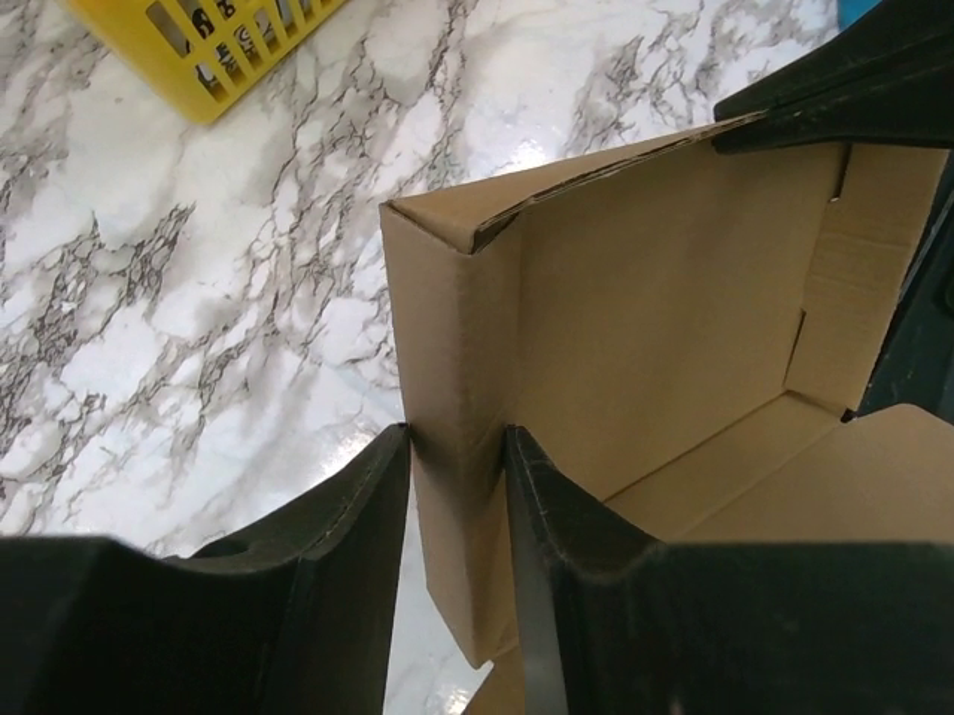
Right now, the cardboard at (x=674, y=297) is 0.092m from the gripper tips.
Right now, the yellow plastic basket at (x=200, y=51) is 0.263m from the gripper tips.
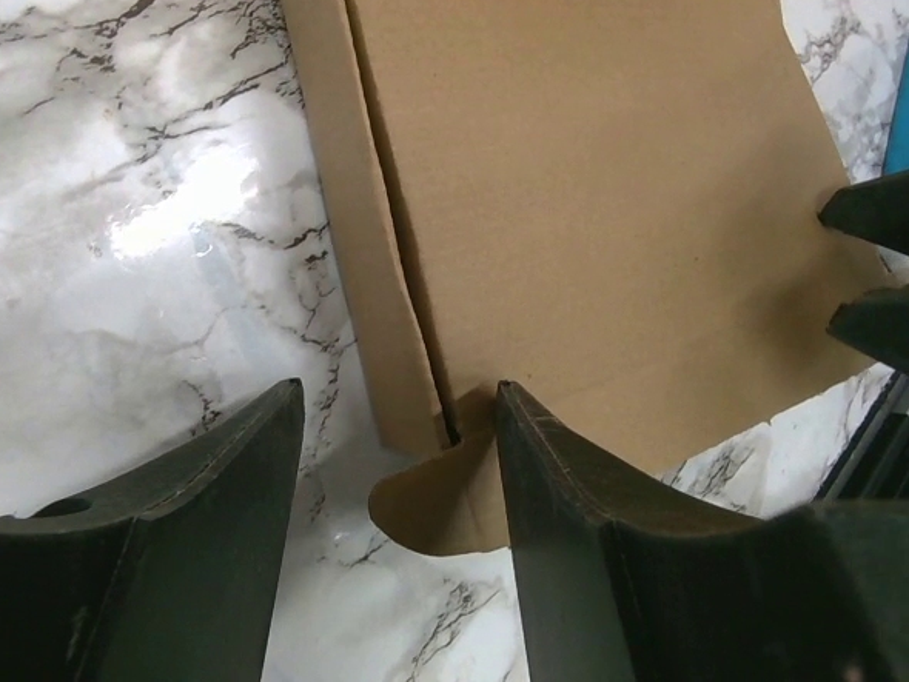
Right now, the plain brown cardboard paper box at (x=578, y=159) is 0.084m from the gripper tips.
